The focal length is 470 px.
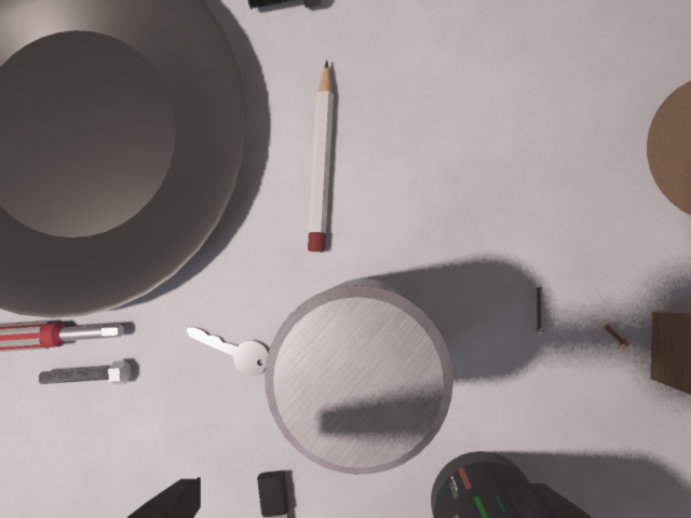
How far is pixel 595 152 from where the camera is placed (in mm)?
276

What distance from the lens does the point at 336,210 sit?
0.284 m

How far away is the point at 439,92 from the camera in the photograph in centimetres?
28.2

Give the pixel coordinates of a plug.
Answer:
(273,494)

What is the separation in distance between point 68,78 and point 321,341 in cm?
25.3

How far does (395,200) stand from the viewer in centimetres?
28.2

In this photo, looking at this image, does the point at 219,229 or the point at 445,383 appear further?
the point at 219,229

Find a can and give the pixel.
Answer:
(358, 378)

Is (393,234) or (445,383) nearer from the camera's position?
(445,383)

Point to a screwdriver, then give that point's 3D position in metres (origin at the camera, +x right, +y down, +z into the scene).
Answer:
(51, 335), at (-0.174, 0.045, 0.277)

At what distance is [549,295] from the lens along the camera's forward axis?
276mm

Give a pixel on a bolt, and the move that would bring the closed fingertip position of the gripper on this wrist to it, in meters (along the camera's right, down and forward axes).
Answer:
(539, 313), offset (0.109, -0.026, 0.157)

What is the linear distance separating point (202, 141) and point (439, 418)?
0.208 meters

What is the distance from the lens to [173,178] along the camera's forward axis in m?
0.284

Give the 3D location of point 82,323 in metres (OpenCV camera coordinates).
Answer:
(-0.164, 0.040, 0.291)

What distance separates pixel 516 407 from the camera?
275 mm

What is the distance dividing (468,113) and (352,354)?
184 mm

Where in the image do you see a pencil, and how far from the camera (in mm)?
(321, 164), 275 mm

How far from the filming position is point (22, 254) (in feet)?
0.934

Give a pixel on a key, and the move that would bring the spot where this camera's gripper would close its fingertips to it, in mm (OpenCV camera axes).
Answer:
(241, 353), offset (-67, -1, 167)

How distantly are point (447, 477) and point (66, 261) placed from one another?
258 mm

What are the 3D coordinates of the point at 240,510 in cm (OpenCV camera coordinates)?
(-6.4, 15.3, 28.3)
